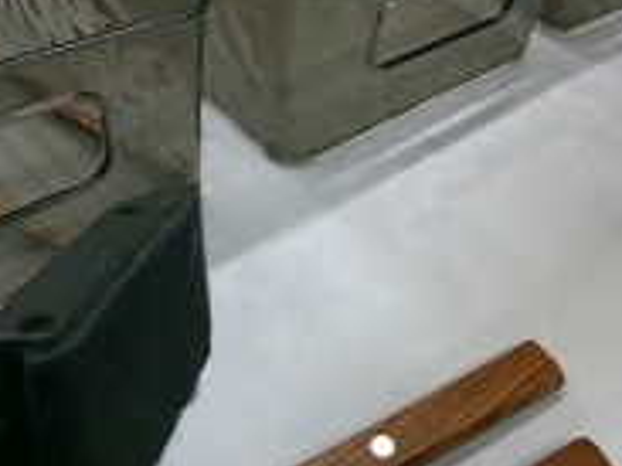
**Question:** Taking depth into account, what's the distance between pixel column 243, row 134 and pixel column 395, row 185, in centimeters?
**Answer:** 6.1

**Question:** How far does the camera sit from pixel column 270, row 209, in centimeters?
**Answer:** 25.5

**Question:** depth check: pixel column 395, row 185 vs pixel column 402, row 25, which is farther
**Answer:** pixel column 402, row 25

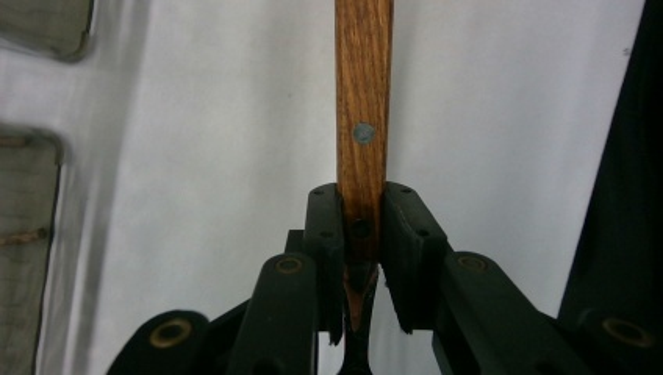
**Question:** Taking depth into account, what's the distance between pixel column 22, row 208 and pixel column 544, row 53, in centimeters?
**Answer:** 22.8

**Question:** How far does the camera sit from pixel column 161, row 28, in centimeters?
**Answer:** 14.8

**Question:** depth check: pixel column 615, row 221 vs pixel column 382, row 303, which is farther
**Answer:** pixel column 615, row 221

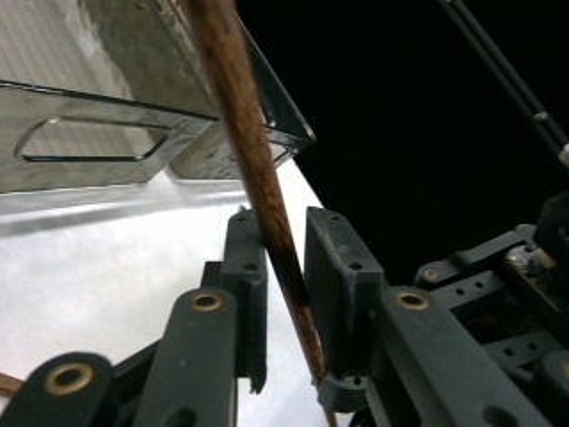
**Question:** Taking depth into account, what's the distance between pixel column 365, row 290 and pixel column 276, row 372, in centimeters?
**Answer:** 22.6

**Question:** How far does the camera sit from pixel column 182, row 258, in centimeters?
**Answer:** 26.1

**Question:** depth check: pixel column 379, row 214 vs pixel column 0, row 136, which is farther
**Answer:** pixel column 379, row 214

